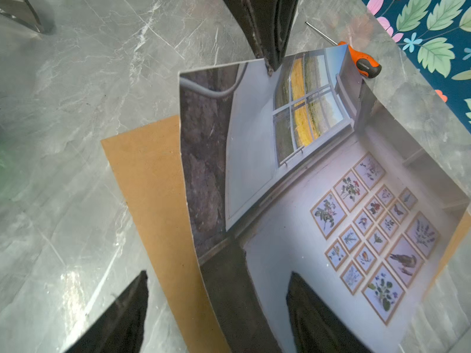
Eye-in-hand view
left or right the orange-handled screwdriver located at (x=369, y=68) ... Right
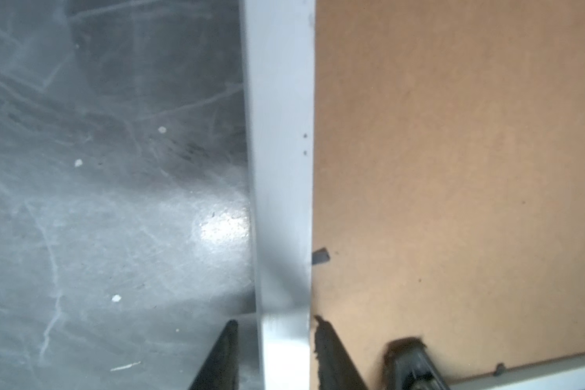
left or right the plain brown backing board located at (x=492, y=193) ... Right
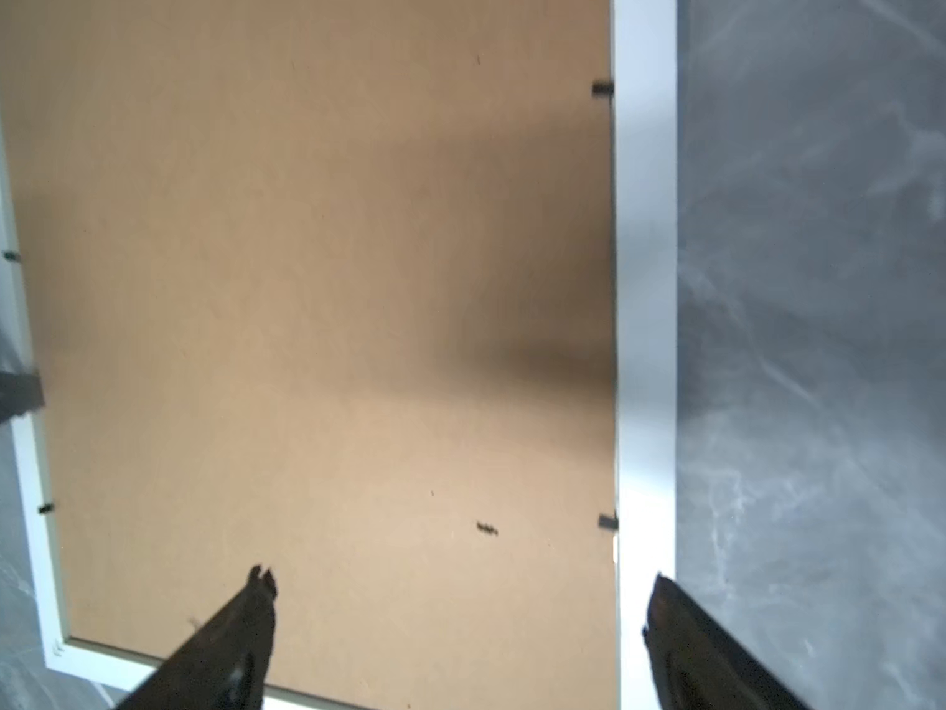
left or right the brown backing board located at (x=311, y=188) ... Left
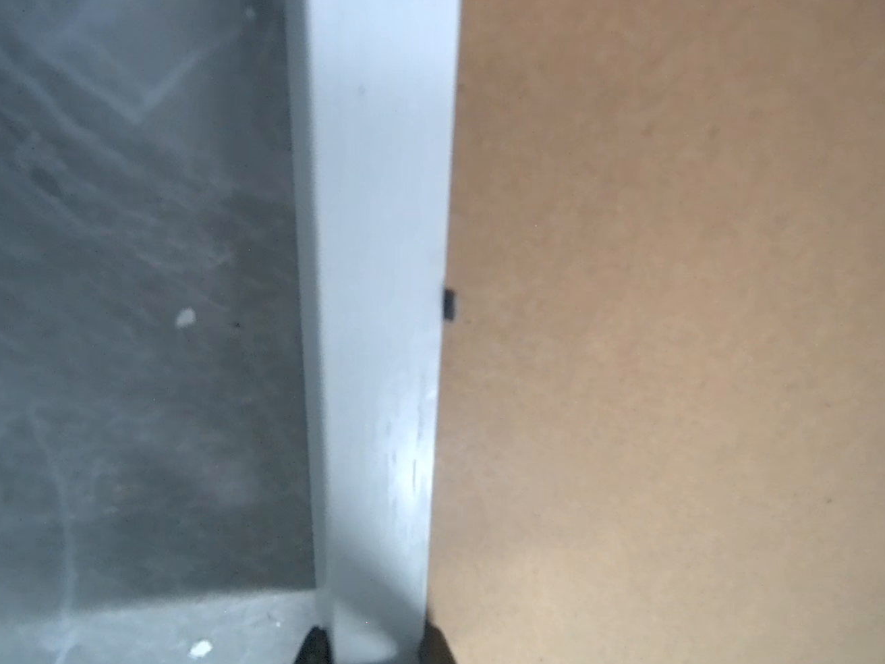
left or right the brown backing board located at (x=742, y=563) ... Right
